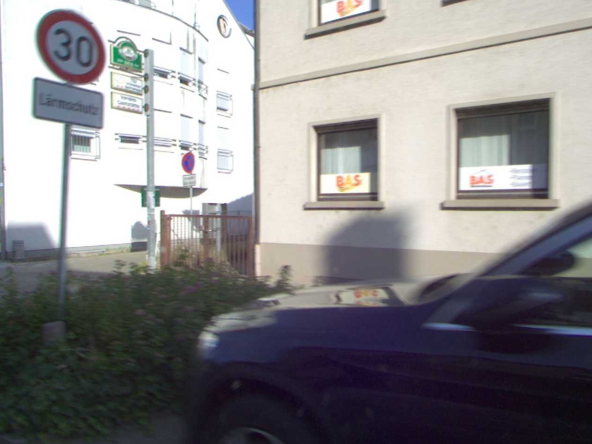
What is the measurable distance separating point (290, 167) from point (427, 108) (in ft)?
9.47

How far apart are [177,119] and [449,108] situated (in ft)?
47.0

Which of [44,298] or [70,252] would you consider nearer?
[44,298]

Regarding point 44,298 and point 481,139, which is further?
point 44,298

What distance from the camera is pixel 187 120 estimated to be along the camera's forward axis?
19972mm

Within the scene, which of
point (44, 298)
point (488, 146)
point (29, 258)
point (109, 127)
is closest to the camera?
point (109, 127)

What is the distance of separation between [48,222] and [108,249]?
2211 mm

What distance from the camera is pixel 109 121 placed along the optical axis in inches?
174

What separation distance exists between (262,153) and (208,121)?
43.2ft

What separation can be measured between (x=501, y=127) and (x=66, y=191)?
47.3 feet

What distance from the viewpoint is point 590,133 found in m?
6.21

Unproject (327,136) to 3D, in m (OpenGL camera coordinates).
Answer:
(0.63, 1.63, -9.11)

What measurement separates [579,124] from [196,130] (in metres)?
16.6

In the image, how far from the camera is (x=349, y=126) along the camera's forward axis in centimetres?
847

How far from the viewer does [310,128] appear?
28.7 ft

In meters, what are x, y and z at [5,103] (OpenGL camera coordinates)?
(-9.16, 3.58, -14.61)

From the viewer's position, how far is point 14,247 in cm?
1477

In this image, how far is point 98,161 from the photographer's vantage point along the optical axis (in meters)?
17.2

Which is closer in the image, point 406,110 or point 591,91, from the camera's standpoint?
point 591,91

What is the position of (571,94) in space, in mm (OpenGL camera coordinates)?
(3852, 1713, -6327)

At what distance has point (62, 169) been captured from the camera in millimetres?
16098

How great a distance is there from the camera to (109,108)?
14.5ft

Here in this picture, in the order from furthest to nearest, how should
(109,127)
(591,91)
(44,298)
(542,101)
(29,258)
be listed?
1. (29,258)
2. (44,298)
3. (542,101)
4. (591,91)
5. (109,127)
